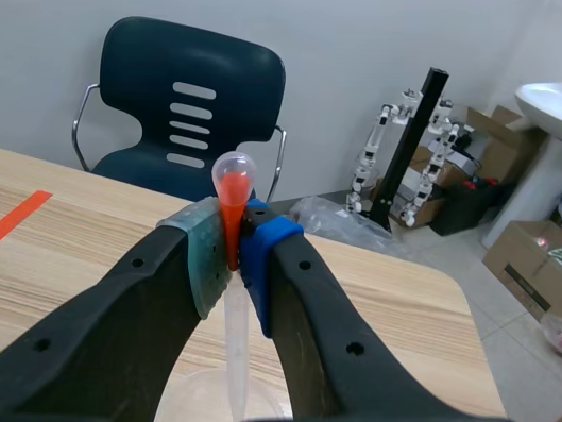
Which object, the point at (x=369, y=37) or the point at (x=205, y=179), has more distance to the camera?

point at (x=369, y=37)

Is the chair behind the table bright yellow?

No, it is dark teal.

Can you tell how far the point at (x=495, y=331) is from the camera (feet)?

5.3

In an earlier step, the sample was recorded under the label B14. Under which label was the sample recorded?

B14.

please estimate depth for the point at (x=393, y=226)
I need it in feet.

6.6

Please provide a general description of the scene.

A gripper with two black fingers holds a slender, translucent pipette containing red liquid above a light wooden table. A chair with metal armrests stands behind the table. Cardboard boxes and a black stand bearing white jointed arms are visible in the background on the right.

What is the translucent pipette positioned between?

The two gripper fingers.

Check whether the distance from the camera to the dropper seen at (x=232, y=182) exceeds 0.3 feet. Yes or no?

Yes

